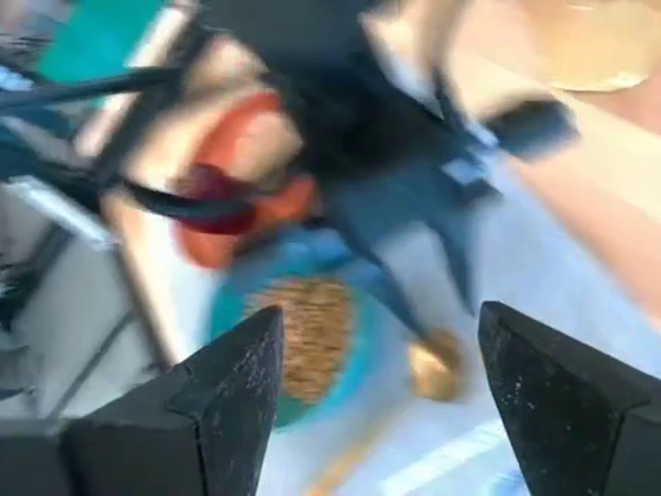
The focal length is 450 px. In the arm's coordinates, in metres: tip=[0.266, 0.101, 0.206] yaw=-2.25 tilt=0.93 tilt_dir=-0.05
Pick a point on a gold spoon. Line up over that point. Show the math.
Gold spoon: pixel (433, 353)
Going straight down, the gripper lands at: (579, 376)
Error right in the picture ~ -0.083 m
Error up in the picture ~ 0.017 m
Picture right, in the arm's axes = (cos(yaw), sin(yaw)) = (cos(-2.25), sin(-2.25)) = (-0.628, -0.778)
Picture up, in the arm's axes = (-sin(yaw), cos(yaw)) = (0.778, -0.628)
Move = error right * picture right + error up * picture up = -0.083 * (-0.628, -0.778) + 0.017 * (0.778, -0.628) = (0.065, 0.054) m
New position = tip + move = (0.266, 0.101) + (0.065, 0.054) = (0.331, 0.155) m
Length of the move = sqrt(0.065**2 + 0.054**2) = 0.085 m
Lined up already (within 0.02 m)? 0.085 >= 0.02, so no
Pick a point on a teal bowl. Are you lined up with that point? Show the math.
Teal bowl: pixel (353, 369)
Going straight down, the gripper lands at: (579, 376)
Error right in the picture ~ -0.141 m
Error up in the picture ~ 0.008 m
Picture right, in the arm's axes = (cos(yaw), sin(yaw)) = (cos(-2.25), sin(-2.25)) = (-0.628, -0.778)
Picture up, in the arm's axes = (-sin(yaw), cos(yaw)) = (0.778, -0.628)
Move = error right * picture right + error up * picture up = -0.141 * (-0.628, -0.778) + 0.008 * (0.778, -0.628) = (0.095, 0.105) m
New position = tip + move = (0.266, 0.101) + (0.095, 0.105) = (0.361, 0.206) m
Length of the move = sqrt(0.095**2 + 0.105**2) = 0.142 m
Lined up (within 0.02 m)? 0.142 >= 0.02, so no
